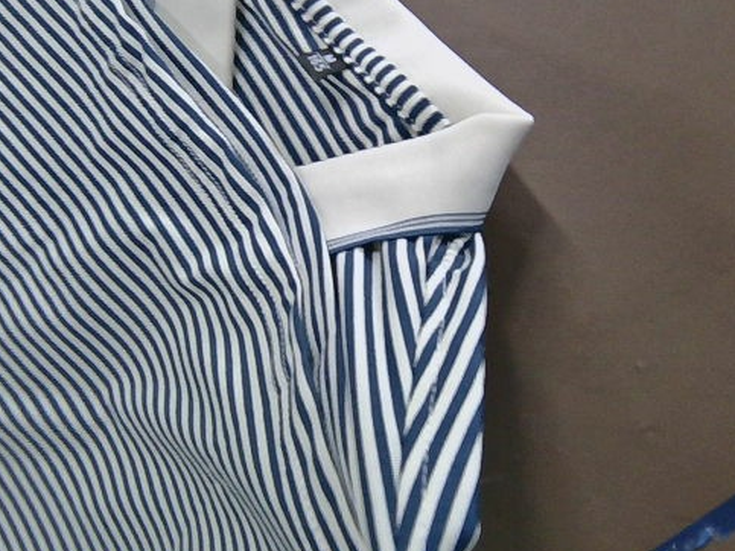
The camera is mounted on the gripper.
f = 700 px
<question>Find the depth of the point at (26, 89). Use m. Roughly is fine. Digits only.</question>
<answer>0.29</answer>
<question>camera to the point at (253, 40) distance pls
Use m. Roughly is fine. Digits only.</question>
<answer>0.27</answer>
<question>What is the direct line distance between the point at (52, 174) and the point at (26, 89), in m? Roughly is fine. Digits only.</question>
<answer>0.04</answer>
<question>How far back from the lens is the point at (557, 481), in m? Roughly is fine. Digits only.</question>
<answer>0.26</answer>
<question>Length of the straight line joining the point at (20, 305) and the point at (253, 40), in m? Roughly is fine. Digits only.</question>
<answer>0.15</answer>
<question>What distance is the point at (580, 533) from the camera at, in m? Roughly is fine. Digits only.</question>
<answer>0.26</answer>
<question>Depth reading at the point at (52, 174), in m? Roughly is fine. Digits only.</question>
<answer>0.28</answer>
